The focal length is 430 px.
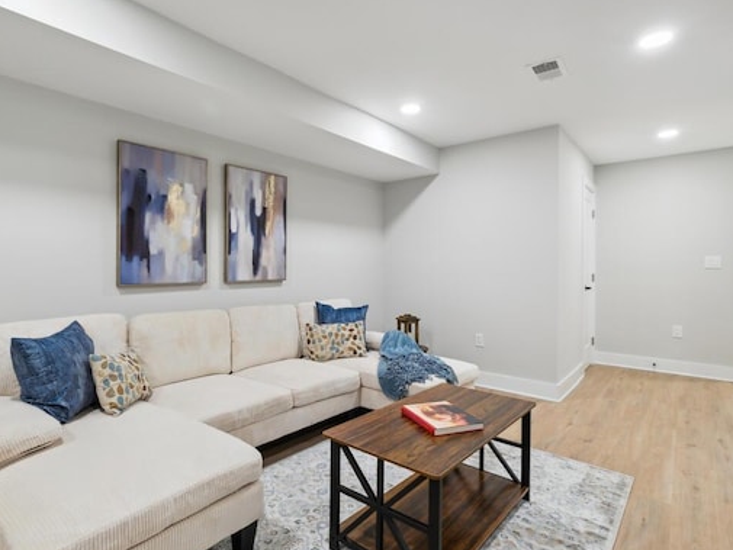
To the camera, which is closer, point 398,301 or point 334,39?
point 334,39

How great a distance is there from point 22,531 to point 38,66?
6.88 feet

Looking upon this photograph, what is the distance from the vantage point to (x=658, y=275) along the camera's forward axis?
5109 mm

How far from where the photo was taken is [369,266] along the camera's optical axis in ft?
16.0

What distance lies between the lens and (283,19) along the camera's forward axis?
2183 millimetres

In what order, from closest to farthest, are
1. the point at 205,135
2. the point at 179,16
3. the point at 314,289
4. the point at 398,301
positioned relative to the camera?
the point at 179,16
the point at 205,135
the point at 314,289
the point at 398,301

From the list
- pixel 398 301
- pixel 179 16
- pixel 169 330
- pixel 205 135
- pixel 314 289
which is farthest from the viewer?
pixel 398 301

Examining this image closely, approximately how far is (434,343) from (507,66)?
2825mm

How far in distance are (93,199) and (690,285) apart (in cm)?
576

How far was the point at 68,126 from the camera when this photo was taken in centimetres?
245

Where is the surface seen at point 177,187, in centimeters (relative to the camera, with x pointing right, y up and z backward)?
(-133, 61, -297)

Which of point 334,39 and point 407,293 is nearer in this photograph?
point 334,39

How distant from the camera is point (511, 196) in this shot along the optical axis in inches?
163

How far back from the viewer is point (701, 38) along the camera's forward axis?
242cm

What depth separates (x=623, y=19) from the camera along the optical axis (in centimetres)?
222

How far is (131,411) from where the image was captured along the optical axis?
6.83 feet

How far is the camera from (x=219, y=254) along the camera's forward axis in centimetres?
331

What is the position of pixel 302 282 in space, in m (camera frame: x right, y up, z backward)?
(-0.61, -0.07, -4.05)

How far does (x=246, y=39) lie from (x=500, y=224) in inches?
111

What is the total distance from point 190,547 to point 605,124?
13.9ft

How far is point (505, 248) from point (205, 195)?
274 centimetres

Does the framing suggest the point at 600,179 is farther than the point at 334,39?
Yes

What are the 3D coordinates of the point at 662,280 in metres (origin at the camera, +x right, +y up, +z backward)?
(3.35, -0.06, -5.08)
